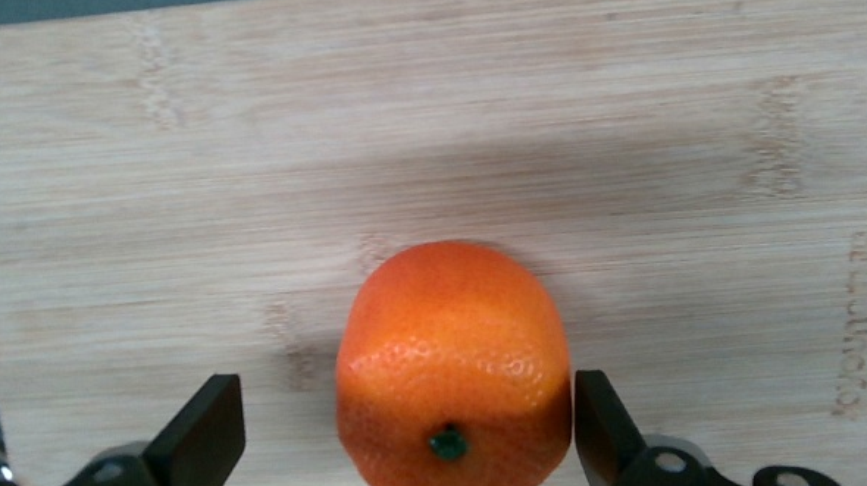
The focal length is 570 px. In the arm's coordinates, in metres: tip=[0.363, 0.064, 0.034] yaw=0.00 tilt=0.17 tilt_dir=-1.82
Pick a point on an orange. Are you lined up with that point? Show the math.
Orange: pixel (453, 376)
Where the gripper would land: (411, 409)
Offset right in the image ≈ 0.013 m
Offset up in the image ≈ 0.027 m
Image right, in the arm's axes = (cos(yaw), sin(yaw)) = (cos(0.00), sin(0.00)) = (1.000, 0.000)
Image up, in the arm's axes = (-sin(yaw), cos(yaw)) = (0.000, 1.000)
Move = offset right × image right + offset up × image up = 0.013 × (1.000, 0.000) + 0.027 × (0.000, 1.000) = (0.013, 0.027) m
Goal = tip + move = (0.363, 0.064) + (0.013, 0.027) = (0.376, 0.091) m
Distance to move = √(0.013² + 0.027²) = 0.030 m
Lined up (within 0.02 m)? 0.030 ≥ 0.02, so no
